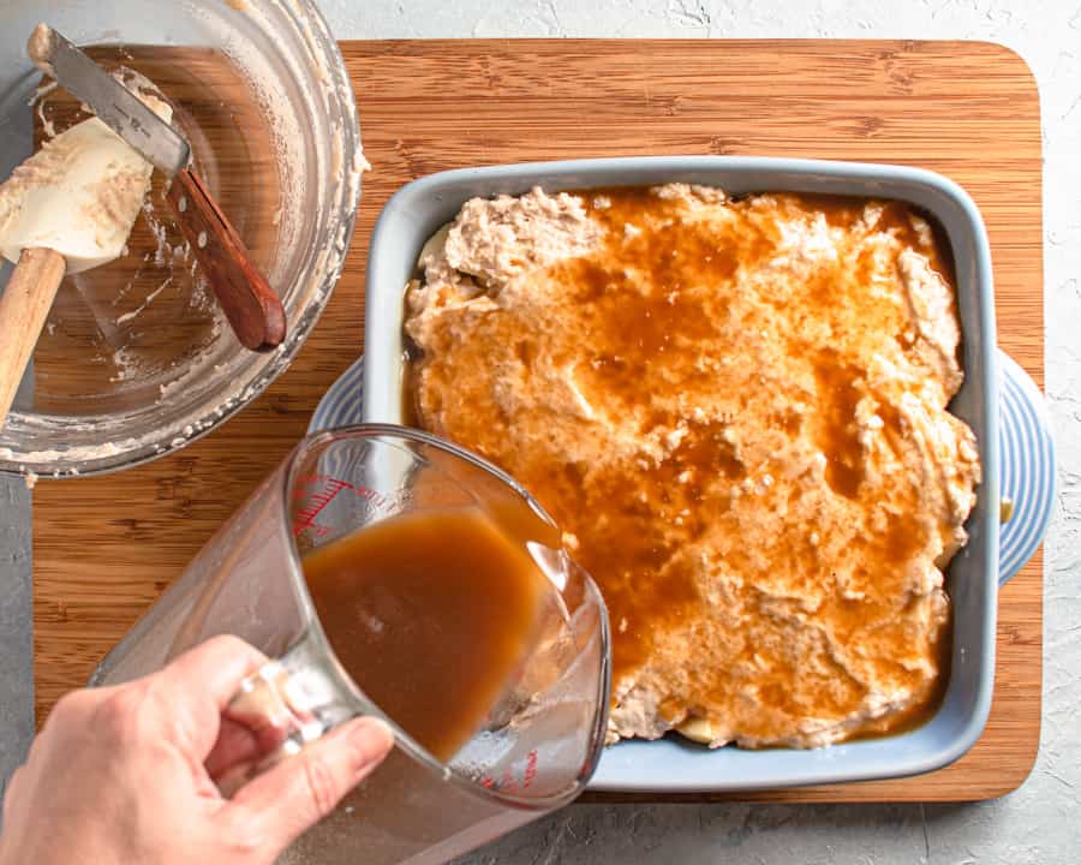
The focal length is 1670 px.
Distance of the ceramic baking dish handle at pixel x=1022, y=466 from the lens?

It's roughly 686 millimetres from the lens.

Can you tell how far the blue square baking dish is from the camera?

Looks like 650 millimetres.

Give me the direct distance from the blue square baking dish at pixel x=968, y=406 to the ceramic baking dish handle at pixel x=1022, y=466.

54 millimetres

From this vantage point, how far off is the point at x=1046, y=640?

I'd estimate 730 millimetres.

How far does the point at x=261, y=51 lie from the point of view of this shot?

The depth is 697 millimetres.

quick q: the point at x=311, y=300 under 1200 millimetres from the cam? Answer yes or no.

yes

